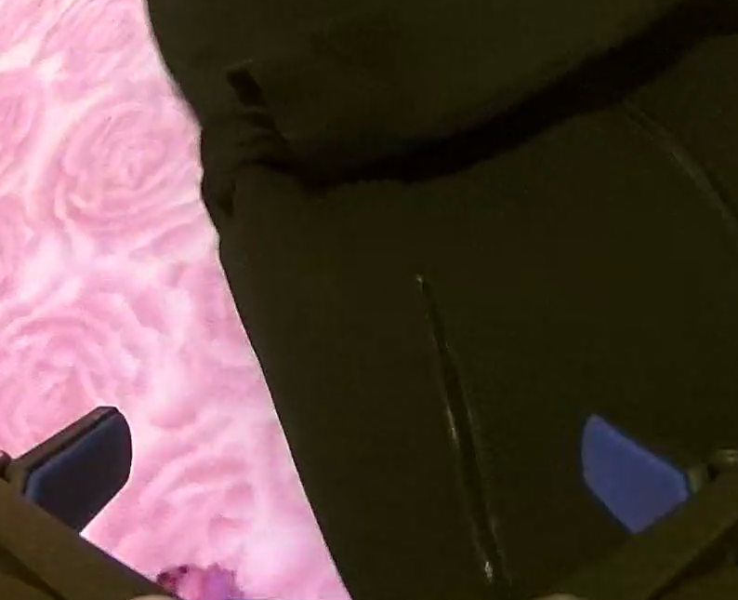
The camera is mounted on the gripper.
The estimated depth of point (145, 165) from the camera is 375 mm.
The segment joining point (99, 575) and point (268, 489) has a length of 215 mm.
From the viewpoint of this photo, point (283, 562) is 264 mm away.
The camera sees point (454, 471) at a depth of 261 mm.
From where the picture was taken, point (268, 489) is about 279 mm away.
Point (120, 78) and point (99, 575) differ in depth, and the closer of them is point (99, 575).
